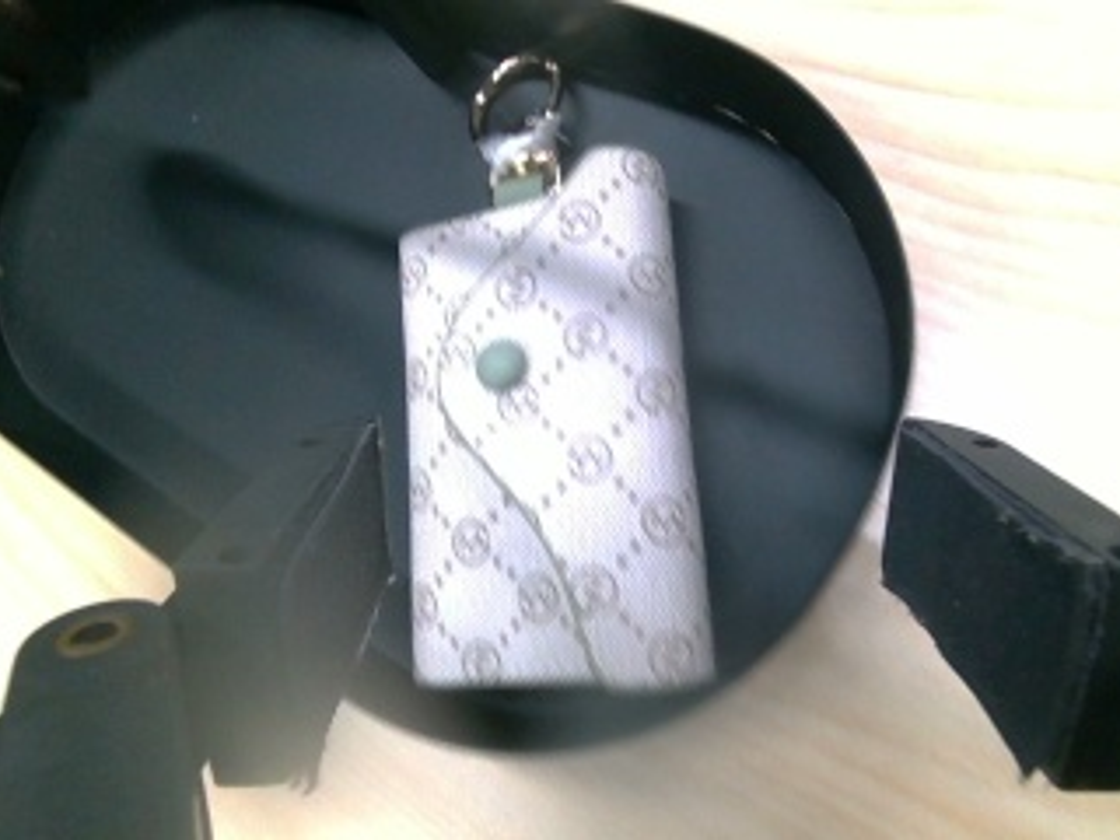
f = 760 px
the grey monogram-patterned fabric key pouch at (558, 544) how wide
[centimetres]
5.8cm
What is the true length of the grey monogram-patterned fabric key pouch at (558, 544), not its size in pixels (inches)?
3.8in
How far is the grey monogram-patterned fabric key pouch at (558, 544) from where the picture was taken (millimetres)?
146mm
